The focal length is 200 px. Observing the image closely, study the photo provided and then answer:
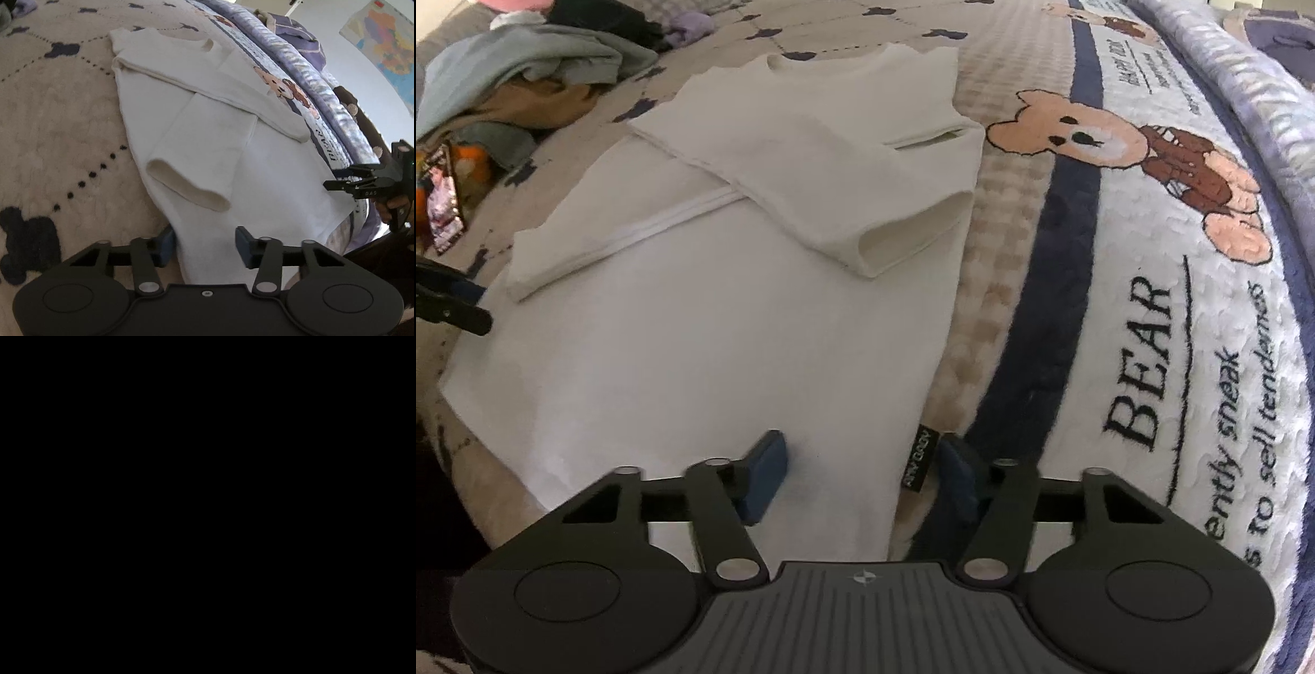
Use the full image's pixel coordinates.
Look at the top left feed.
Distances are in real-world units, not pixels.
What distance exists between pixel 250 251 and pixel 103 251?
0.075 metres

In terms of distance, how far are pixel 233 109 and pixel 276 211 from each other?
0.532ft

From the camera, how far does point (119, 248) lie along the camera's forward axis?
8.5 cm

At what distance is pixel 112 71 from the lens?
22.7 cm

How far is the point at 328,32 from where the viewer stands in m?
1.333

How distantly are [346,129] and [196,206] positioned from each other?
596 millimetres

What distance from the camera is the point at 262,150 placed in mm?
274

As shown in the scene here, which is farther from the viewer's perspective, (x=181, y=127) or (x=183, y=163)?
(x=181, y=127)

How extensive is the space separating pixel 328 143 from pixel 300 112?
110 mm

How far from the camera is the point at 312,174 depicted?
1.027 ft

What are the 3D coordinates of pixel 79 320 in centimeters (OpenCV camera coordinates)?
(-3.7, 4.3, 3.6)

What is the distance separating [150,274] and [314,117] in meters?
0.588

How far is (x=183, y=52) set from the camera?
0.333m

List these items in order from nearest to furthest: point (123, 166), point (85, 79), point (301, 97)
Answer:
1. point (123, 166)
2. point (85, 79)
3. point (301, 97)

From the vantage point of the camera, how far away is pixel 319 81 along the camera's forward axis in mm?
607

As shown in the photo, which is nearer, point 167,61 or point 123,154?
point 123,154

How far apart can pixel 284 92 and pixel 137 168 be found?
47.3 centimetres

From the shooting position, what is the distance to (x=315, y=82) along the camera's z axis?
1.984 ft

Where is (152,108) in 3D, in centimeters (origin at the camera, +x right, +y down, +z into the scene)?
(-6.2, -6.8, 21.4)

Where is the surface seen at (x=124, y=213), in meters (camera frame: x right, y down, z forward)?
(-0.064, 0.035, 0.143)

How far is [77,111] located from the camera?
0.558 ft

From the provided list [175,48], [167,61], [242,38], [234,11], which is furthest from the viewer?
[234,11]

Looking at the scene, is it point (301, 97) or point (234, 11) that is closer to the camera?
point (301, 97)
